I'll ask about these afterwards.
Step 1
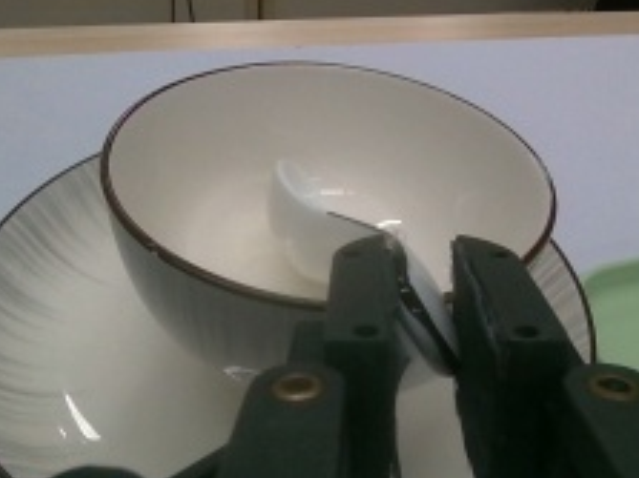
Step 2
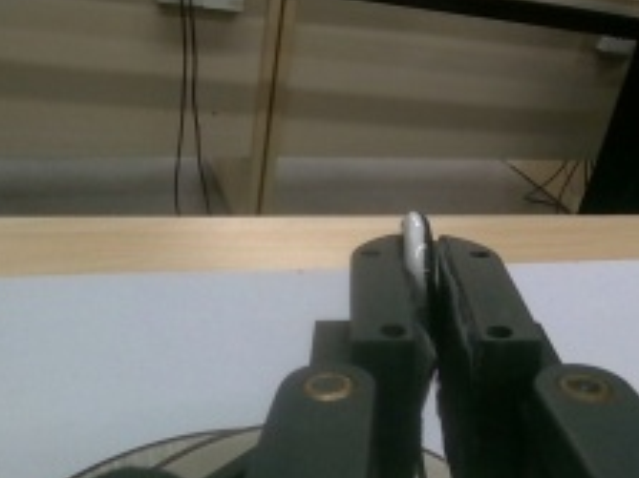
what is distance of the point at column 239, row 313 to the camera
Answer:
32.0 centimetres.
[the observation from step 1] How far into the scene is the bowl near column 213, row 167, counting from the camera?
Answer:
The camera is 19.2 centimetres from the bowl near column 213, row 167.
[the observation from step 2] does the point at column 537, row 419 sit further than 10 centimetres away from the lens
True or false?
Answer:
False.
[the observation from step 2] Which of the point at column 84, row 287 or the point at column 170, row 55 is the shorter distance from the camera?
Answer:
Going with the point at column 84, row 287.
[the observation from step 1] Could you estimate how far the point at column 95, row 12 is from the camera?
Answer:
I'd estimate 132.5 centimetres.
